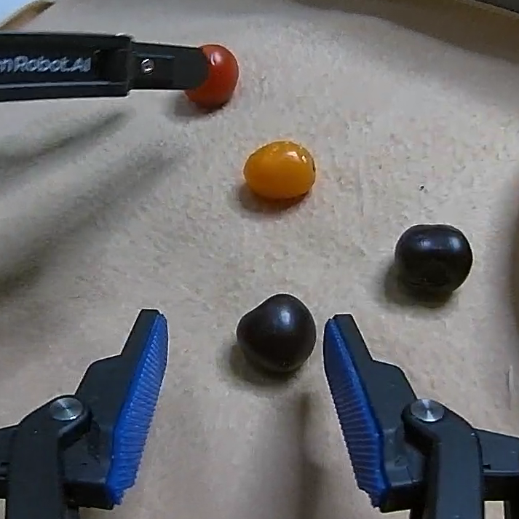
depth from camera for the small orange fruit ~0.173 m.
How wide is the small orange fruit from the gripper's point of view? ~0.029 m.
